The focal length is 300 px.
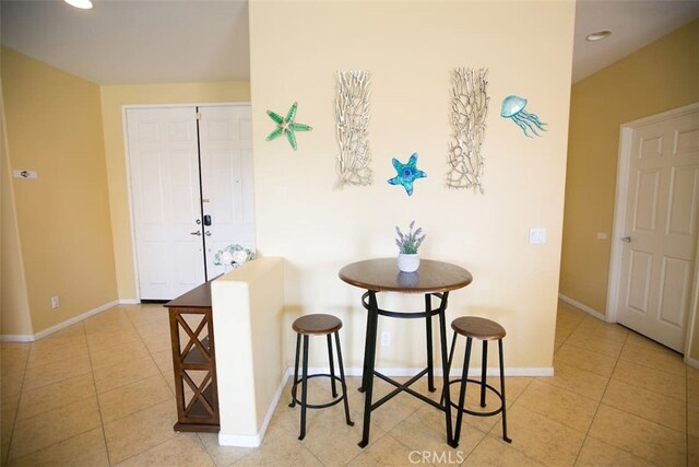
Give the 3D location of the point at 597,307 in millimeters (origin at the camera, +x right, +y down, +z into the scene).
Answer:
(2856, 854, 3480)

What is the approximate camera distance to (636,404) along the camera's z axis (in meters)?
2.03

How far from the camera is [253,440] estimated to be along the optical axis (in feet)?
5.59

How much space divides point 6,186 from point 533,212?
4.53 metres

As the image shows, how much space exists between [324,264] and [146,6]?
7.50ft

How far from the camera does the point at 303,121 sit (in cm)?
222

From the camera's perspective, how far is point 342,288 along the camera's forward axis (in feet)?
7.68

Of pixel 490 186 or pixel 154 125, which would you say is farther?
pixel 154 125

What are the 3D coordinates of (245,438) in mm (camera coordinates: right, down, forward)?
(-588, 1151, 1706)

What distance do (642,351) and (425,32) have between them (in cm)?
330

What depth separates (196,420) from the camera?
183cm

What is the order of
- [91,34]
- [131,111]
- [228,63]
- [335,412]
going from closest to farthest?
[335,412] < [91,34] < [228,63] < [131,111]

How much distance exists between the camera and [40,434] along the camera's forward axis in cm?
180

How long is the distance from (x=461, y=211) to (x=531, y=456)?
4.95ft

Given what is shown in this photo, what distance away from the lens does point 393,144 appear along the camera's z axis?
2223 mm

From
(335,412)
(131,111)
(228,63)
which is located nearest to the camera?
(335,412)

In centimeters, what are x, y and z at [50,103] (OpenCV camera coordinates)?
(-310, -135, 315)

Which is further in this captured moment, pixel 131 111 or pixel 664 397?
pixel 131 111

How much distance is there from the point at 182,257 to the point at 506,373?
12.4ft

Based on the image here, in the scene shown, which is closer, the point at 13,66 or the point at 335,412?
the point at 335,412

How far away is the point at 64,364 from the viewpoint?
257cm

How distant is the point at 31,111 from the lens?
297 cm

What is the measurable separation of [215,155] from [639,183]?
4.62 m
